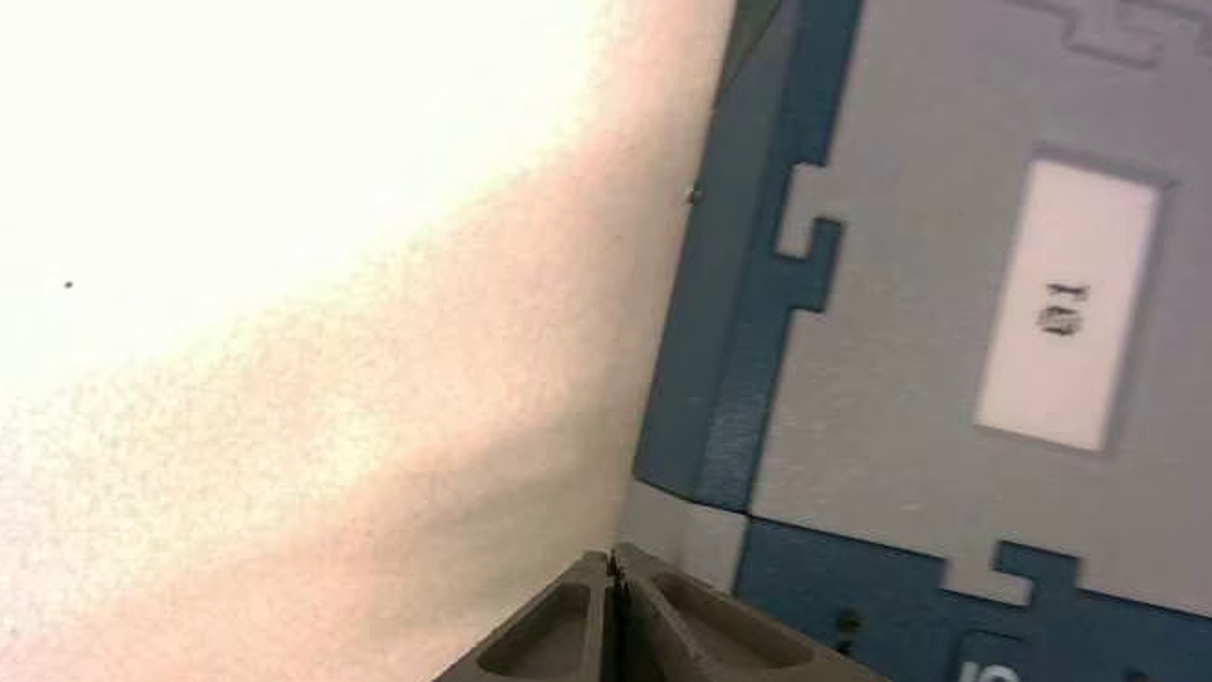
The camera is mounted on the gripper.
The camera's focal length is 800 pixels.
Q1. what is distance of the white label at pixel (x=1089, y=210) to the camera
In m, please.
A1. 0.140m

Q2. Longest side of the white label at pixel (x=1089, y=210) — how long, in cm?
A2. 4.8cm

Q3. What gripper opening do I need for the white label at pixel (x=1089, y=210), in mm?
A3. 24mm

